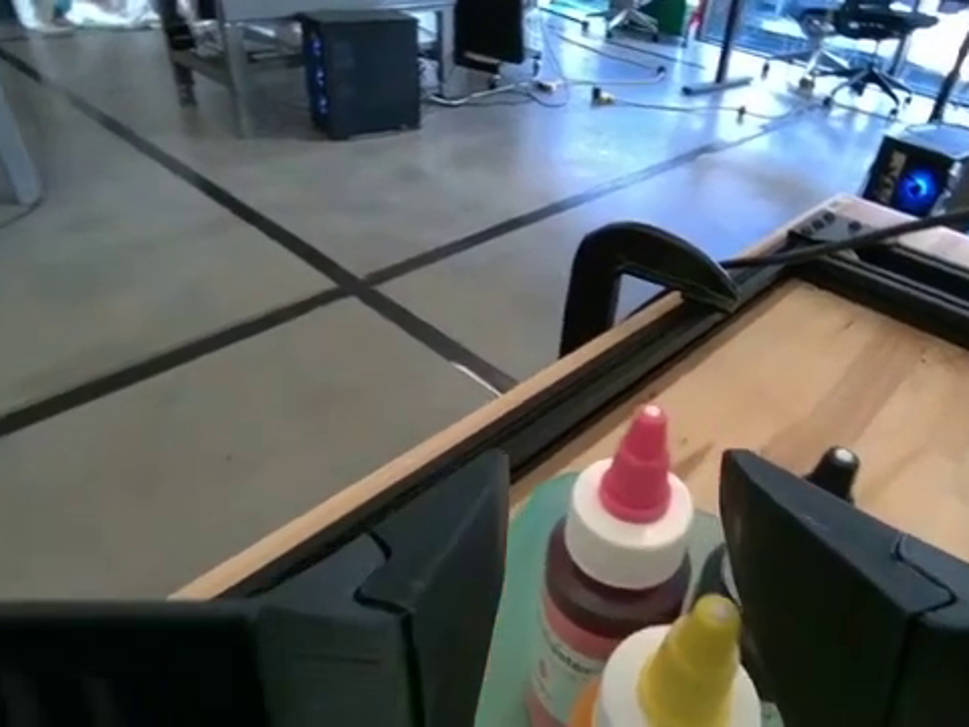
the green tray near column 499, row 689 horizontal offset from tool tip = left by 3 centimetres
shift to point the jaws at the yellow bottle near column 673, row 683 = right by 1 centimetre, then down by 3 centimetres
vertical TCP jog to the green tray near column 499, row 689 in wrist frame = down by 10 centimetres
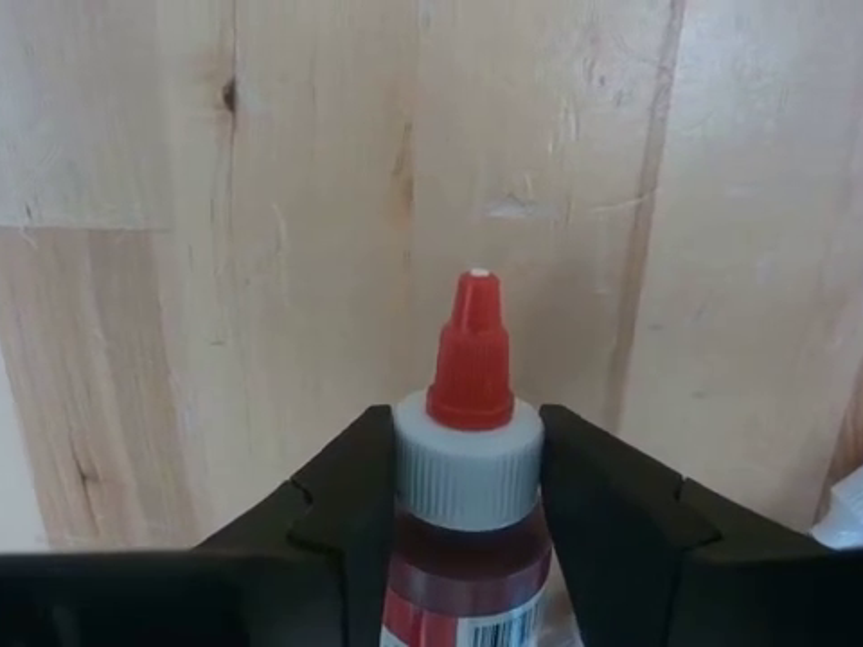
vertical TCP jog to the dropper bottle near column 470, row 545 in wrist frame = down by 1 centimetre
